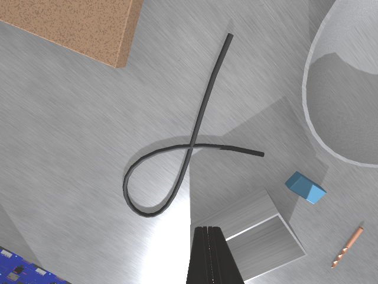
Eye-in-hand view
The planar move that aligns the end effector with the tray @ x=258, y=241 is 7.6 centimetres to the right and 11.3 centimetres down.
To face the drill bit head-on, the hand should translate 18.9 centimetres to the right and 12.2 centimetres down.
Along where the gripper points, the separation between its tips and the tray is 9.6 centimetres.
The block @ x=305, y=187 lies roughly 14.6 centimetres from the fingertips.
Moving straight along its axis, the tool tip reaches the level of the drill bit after 9.8 centimetres.
